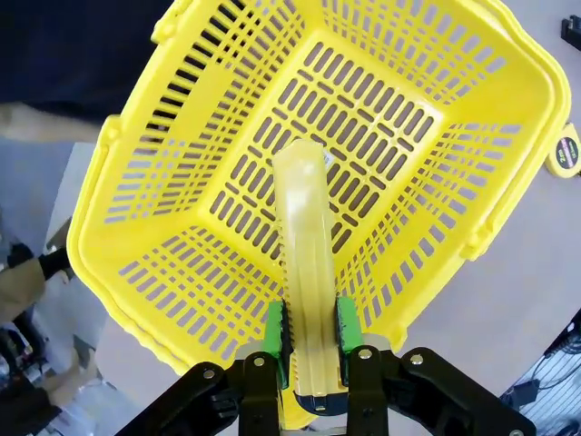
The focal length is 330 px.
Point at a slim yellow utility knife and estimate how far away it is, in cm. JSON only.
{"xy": [307, 273], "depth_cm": 13.4}
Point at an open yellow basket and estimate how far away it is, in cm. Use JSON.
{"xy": [182, 273], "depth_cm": 32.1}
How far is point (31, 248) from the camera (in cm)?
176.8
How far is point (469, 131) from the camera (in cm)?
25.9
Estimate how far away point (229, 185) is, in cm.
40.2
